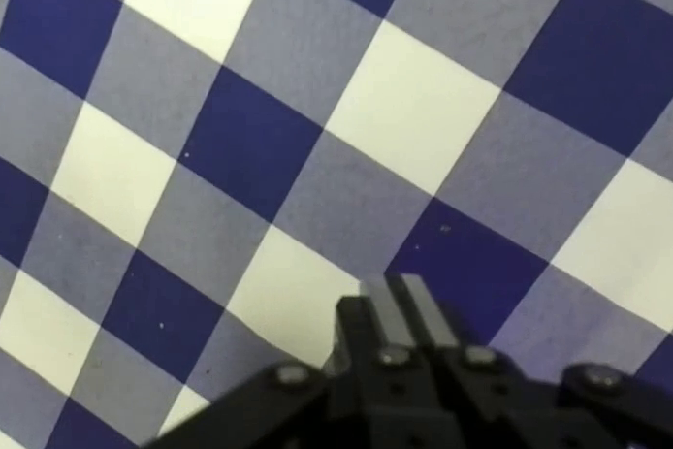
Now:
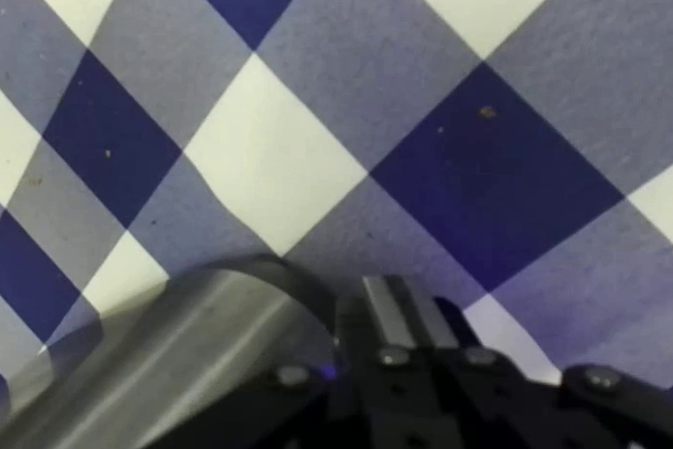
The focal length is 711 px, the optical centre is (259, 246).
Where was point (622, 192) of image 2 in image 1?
[546, 260]
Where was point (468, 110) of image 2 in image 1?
[432, 229]
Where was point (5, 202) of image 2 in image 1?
[68, 390]
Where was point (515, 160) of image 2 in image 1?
[472, 255]
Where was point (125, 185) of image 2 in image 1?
[179, 348]
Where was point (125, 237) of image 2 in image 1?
[184, 391]
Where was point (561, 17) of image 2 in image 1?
[476, 160]
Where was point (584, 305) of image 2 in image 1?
[547, 343]
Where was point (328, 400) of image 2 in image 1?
on the gripper
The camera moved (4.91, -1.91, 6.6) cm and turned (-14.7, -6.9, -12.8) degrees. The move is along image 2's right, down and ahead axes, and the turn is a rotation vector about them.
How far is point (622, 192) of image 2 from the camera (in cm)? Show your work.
Match in image 1: (546, 260)
Lens distortion: small
Without the rotation = (546, 260) rotated by (14.7, 6.9, 12.8) degrees = (667, 151)
Disparity in x = 667 − 622 = 45 px
Pixels from centre = 667 − 259 = 408 px
Depth = (focal length × move right − pixels from centre × move ahead) ÷ disparity = (711 × 4.91 − 408 × 6.6) ÷ 45 = (3491.01 − 2692.8) ÷ 45 = 798.21 ÷ 45 = 17.7 cm
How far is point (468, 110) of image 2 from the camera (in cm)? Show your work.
Match in image 1: (432, 229)
Lens distortion: small
Without the rotation = (432, 229) rotated by (14.7, 6.9, 12.8) degrees = (554, 91)
Disparity in x = 554 − 468 = 86 px
Pixels from centre = 554 − 259 = 295 px
Depth = (focal length × move right − pixels from centre × move ahead) ÷ disparity = (711 × 4.91 − 295 × 6.6) ÷ 86 = (3491.01 − 1947) ÷ 86 = 1544.01 ÷ 86 = 18.0 cm
